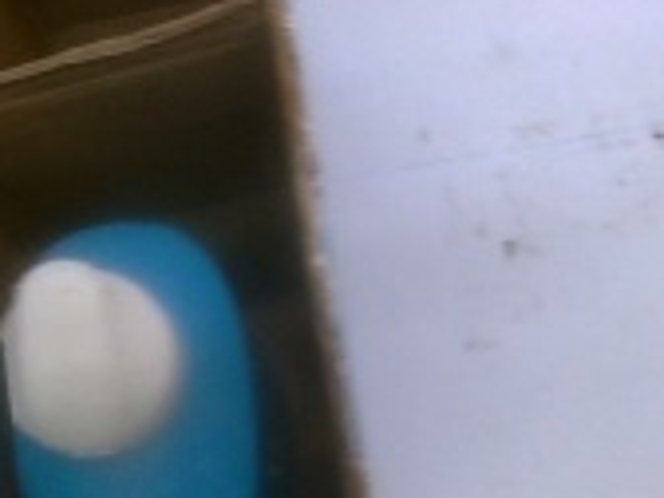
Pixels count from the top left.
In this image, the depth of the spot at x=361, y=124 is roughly 36.2 cm.
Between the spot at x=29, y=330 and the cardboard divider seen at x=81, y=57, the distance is 8.0 cm.
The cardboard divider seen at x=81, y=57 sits 19.6 cm from the camera.
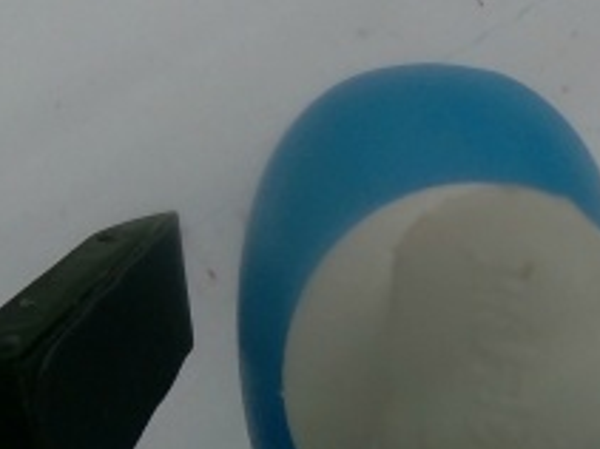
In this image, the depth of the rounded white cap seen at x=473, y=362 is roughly 4.2 cm.
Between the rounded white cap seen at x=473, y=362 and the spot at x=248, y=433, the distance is 20.9 cm.
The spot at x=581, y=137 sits 22.8 cm from the camera.
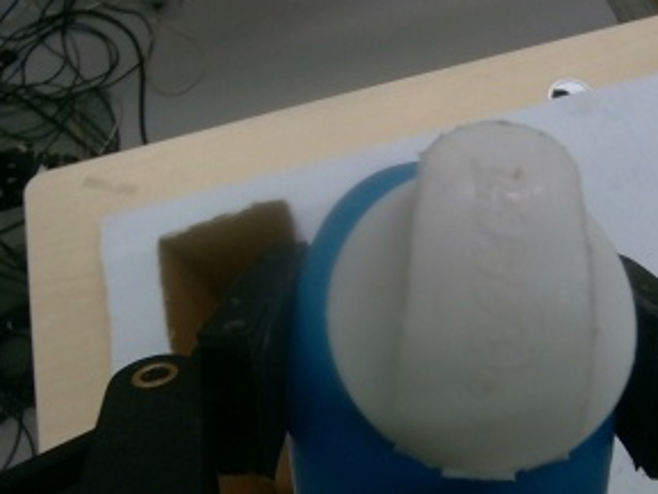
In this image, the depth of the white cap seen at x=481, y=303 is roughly 5.7 cm.
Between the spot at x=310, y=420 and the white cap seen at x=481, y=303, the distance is 3.6 cm.
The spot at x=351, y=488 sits 7.5 cm from the camera.
